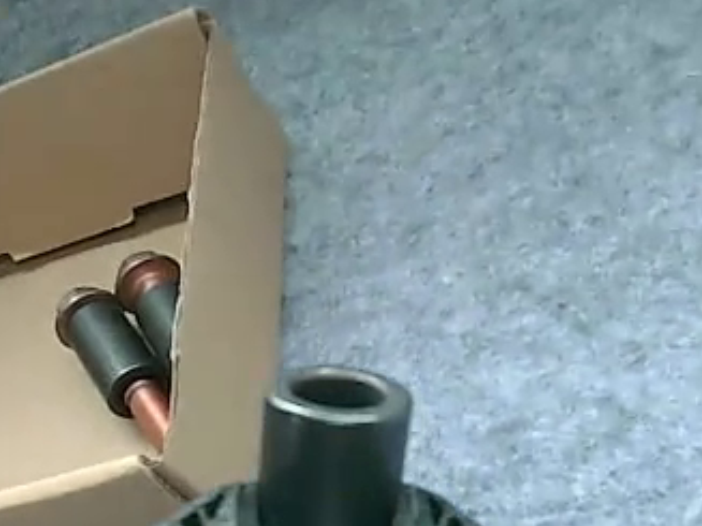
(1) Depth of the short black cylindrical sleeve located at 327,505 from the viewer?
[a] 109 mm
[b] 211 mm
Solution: a
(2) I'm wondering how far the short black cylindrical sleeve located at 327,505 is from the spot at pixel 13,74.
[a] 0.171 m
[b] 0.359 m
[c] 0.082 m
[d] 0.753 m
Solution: b
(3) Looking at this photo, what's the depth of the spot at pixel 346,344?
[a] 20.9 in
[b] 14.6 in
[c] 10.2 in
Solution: c
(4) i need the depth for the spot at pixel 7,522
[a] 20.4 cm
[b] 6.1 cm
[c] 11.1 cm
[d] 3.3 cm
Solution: a
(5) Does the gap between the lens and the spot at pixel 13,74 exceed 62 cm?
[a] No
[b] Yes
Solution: a
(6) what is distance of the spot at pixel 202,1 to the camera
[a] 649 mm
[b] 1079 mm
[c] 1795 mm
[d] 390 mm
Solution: d
